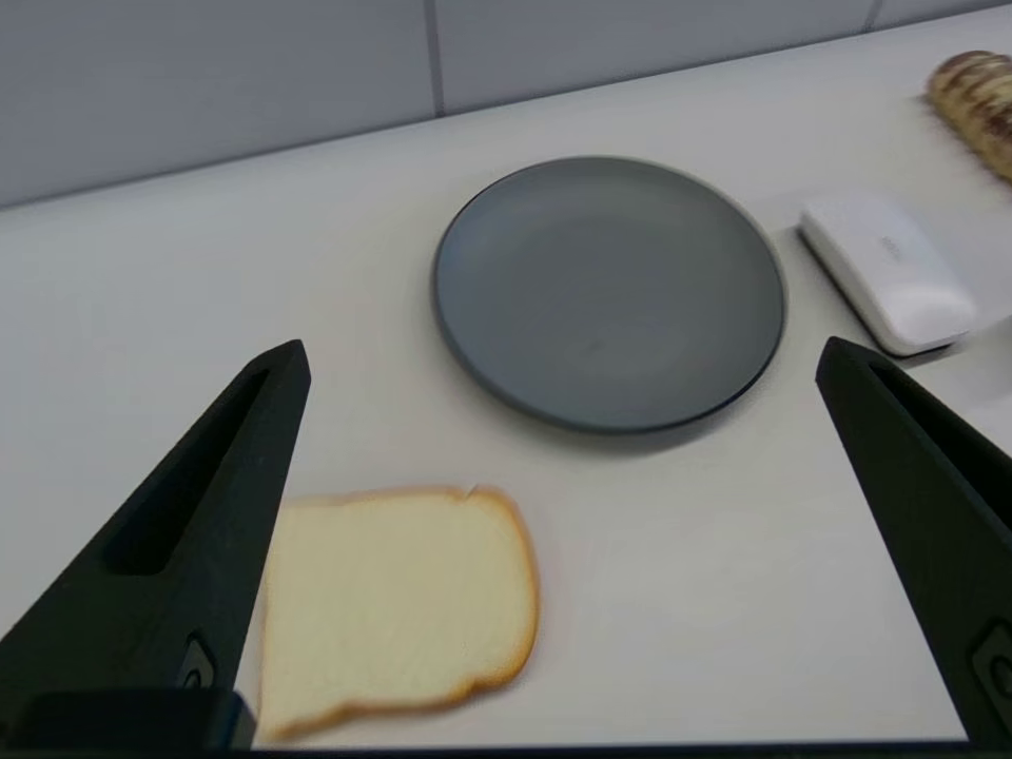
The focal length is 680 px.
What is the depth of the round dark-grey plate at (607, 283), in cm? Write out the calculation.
True size ≈ 22.3 cm
Opposite edges: (435, 261), (781, 330)
Apparent size = sqrt((781 - 435)^2 + (330 - 261)^2) = 353 px
Depth = focal length * true size / apparent size = 680 * 22.3 / 353 = 43.0 cm
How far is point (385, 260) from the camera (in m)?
0.47
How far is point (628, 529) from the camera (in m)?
0.37
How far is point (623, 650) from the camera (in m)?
0.34
